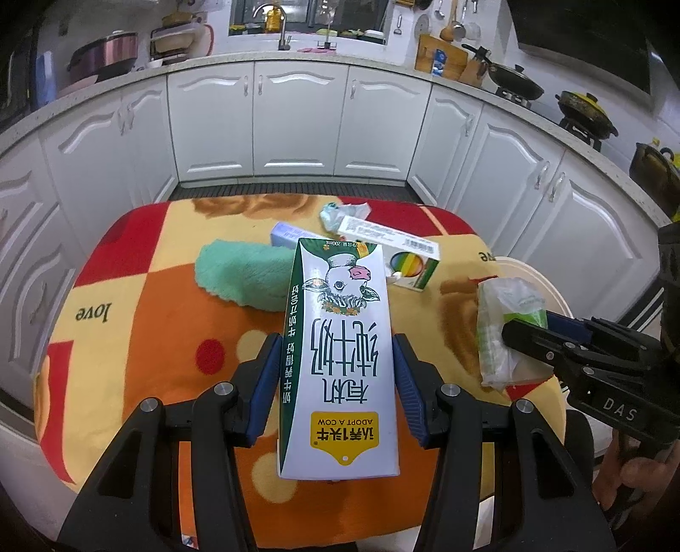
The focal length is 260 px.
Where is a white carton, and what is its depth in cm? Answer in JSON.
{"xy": [336, 386], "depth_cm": 9.7}
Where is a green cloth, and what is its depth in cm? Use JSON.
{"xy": [251, 274], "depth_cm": 20.5}
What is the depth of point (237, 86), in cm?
93.8
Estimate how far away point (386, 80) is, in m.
1.033
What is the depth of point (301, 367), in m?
0.099
